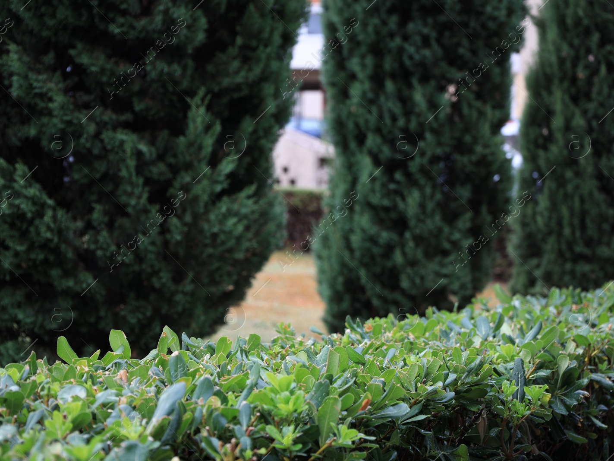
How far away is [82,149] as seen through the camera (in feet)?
10.6

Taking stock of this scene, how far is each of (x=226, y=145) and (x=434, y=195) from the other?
2461 mm

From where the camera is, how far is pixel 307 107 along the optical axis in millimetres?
24832

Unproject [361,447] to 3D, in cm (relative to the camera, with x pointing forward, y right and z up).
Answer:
(158, 17, -66)

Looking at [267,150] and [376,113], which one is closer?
[267,150]

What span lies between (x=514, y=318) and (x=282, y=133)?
2390 millimetres

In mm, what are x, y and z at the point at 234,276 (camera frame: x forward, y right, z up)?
(3748, -521, -327)

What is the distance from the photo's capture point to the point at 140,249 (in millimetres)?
3347

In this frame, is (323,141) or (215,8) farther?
(323,141)

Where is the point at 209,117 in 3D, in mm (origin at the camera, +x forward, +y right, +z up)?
(3514, -652, 754)

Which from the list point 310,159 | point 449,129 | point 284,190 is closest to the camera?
point 449,129

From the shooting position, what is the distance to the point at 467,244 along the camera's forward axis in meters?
5.31

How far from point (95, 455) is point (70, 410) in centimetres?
17

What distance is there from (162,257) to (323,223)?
2664 mm

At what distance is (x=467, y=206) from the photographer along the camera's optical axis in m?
5.35

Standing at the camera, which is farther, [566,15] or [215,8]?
[566,15]

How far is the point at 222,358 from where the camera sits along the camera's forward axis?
5.70 feet

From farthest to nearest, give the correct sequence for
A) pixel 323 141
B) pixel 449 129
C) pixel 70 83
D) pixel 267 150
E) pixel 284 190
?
pixel 284 190 → pixel 323 141 → pixel 449 129 → pixel 267 150 → pixel 70 83

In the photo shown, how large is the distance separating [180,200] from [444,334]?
1.94 m

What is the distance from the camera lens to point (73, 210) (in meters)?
3.32

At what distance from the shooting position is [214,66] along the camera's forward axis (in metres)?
3.54

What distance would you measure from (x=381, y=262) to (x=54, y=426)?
14.6 feet

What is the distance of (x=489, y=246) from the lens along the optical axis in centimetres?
553
